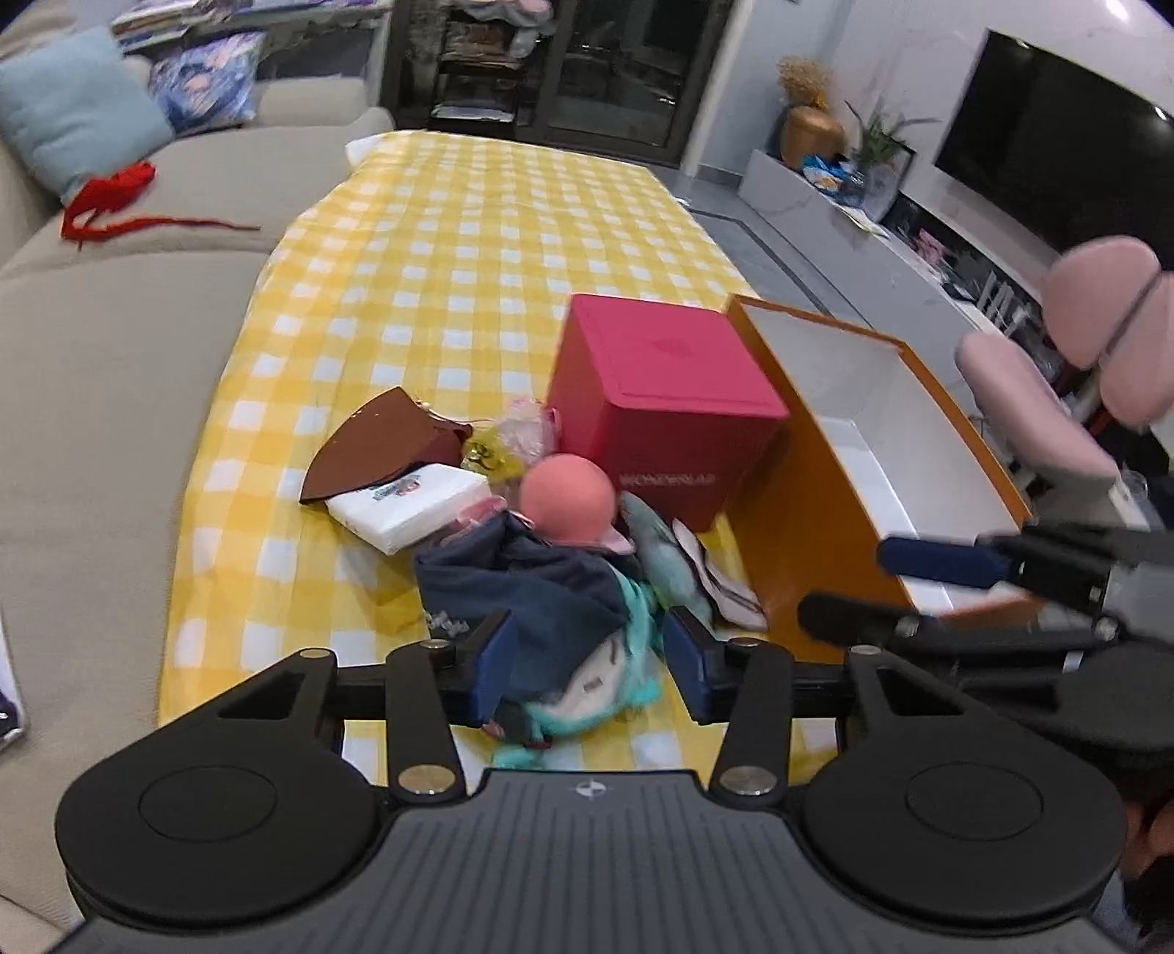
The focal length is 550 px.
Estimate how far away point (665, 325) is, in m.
0.339
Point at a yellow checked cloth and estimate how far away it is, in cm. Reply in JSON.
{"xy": [434, 273], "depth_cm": 54.0}
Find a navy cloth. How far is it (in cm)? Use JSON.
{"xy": [564, 597], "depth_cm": 25.2}
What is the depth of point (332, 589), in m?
0.286
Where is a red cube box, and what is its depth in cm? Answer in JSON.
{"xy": [658, 392], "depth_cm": 28.9}
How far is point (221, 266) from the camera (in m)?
0.491
